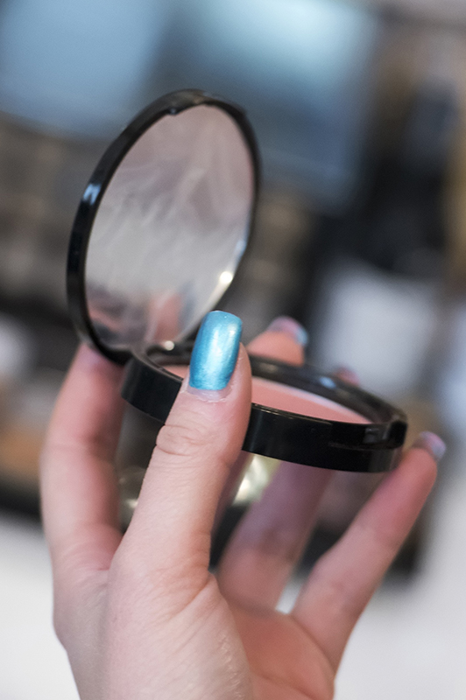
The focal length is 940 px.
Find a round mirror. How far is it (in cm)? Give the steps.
Position in the image: (168, 228)
Opposite edges: (119, 351), (217, 101)
Size in pixels = sqrt((217 - 119)**2 + (351 - 101)**2) = 269 px
Real size ~ 6.4 cm
Distance = focal length * real size / size in pixels = 940 * 6.4 / 269 = 22.4 cm
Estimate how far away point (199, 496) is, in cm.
17.3
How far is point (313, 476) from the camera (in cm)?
24.1
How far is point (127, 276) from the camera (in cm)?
21.6
